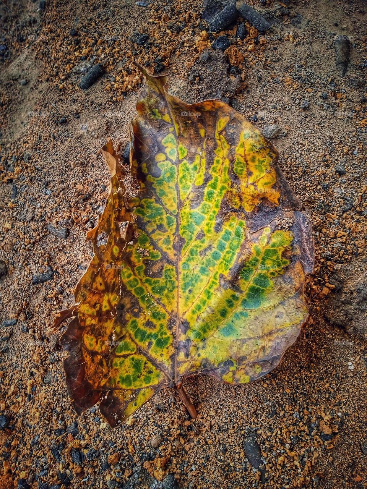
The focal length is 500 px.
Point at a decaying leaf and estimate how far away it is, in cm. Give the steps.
Location: (188, 261)
Opposite edges: (125, 417), (235, 112)
Apparent size = √((235 - 125)² + (417 - 112)²) = 324 px
Real size ≈ 12.8 cm
Distance = focal length × real size / apparent size = 500 × 12.8 / 324 = 19.8 cm
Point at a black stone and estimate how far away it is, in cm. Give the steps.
Location: (342, 53)
Opposite edges: (341, 34), (342, 76)
Apparent size = √((342 - 341)² + (76 - 34)²) = 42 px
Real size ≈ 2.0 cm
Distance = focal length × real size / apparent size = 500 × 2.0 / 42 = 23.8 cm
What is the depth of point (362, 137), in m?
0.23
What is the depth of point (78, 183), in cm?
25.3
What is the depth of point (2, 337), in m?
0.24
